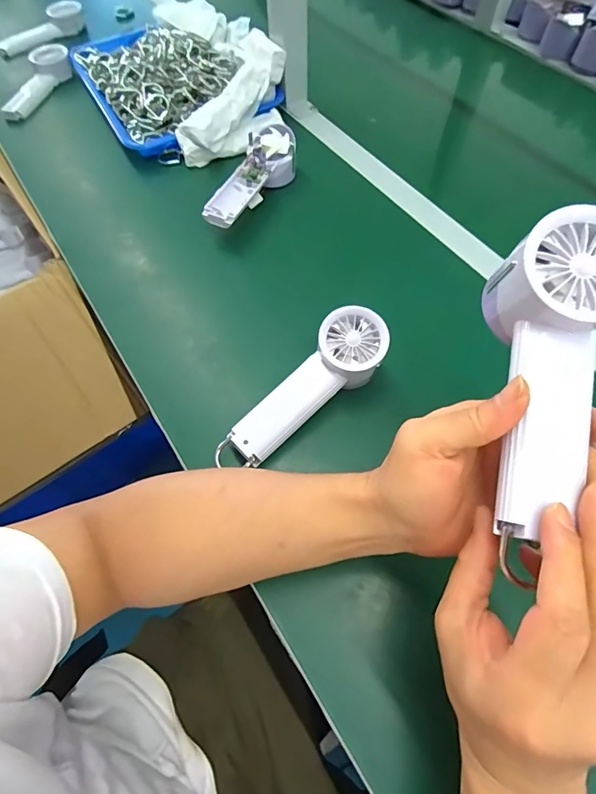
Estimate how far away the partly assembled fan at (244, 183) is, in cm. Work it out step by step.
Edges: (289, 127), (223, 228)
Actual size: about 15.5 cm
Size in pixels = sqrt((289 - 223)^2 + (228 - 127)^2) = 121 px
Focal length: about 430 px
Distance = focal length * actual size / size in pixels = 430 * 15.5 / 121 = 55.1 cm
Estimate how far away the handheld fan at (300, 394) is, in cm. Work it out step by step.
Edges: (377, 313), (247, 467)
Actual size: about 19.0 cm
Size in pixels = sqrt((377 - 247)^2 + (467 - 313)^2) = 202 px
Distance = focal length * actual size / size in pixels = 430 * 19.0 / 202 = 40.4 cm
